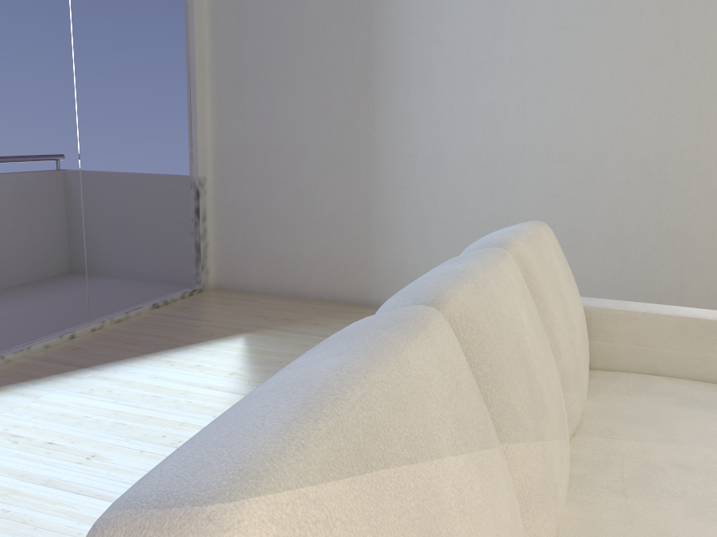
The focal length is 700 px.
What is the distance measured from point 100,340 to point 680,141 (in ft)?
10.5

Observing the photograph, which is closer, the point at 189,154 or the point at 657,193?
the point at 657,193

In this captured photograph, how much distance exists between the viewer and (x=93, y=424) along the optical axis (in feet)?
8.71

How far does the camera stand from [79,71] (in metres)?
3.63

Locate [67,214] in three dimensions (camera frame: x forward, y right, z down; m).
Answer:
(3.64, -1.49, -0.28)

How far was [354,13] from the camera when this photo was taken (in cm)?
418

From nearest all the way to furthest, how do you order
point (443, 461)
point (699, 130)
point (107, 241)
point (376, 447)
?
point (376, 447) < point (443, 461) < point (699, 130) < point (107, 241)

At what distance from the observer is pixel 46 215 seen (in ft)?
11.5

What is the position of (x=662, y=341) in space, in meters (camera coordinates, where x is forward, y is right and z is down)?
(2.15, 0.93, 0.23)

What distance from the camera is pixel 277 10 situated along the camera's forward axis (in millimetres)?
4355

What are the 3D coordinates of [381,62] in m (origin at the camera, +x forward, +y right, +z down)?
(4.17, 0.14, -1.22)

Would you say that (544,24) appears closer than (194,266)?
Yes

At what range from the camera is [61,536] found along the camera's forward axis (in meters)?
1.94

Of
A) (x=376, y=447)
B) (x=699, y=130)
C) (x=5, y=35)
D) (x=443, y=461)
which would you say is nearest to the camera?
(x=376, y=447)

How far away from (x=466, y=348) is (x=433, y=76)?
10.6 ft

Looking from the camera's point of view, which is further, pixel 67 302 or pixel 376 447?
pixel 67 302

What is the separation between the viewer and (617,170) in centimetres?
379

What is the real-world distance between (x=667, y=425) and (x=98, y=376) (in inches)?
94.1

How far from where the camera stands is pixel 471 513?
810 millimetres

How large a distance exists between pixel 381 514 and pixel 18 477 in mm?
2001

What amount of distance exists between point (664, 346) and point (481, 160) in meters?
2.11

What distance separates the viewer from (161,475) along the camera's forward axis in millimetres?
595

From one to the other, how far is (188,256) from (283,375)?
157 inches
